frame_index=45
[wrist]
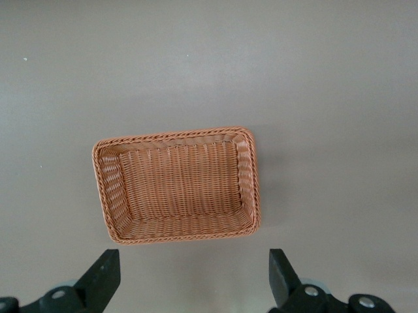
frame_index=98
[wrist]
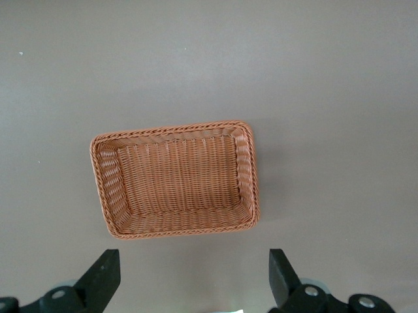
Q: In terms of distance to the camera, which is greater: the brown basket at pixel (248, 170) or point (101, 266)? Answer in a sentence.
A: It's the brown basket at pixel (248, 170).
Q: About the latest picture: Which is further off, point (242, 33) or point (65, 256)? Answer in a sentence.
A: That would be point (65, 256).
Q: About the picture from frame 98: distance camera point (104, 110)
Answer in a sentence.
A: Point (104, 110) sits about 22.2 inches away.
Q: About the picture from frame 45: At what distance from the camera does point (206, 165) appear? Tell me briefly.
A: Somewhere near 23.1 inches.
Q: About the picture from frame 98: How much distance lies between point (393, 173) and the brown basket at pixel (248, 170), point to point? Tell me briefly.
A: ~13.5 inches
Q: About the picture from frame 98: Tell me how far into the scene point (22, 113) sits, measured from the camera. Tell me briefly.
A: Maybe 22.3 inches.
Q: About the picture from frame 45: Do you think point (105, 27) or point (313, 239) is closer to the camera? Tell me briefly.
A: Closer: point (105, 27)
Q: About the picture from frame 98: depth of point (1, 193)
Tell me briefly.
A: Looks like 24.0 inches.
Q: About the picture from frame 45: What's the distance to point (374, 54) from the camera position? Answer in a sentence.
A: The depth is 20.8 inches.
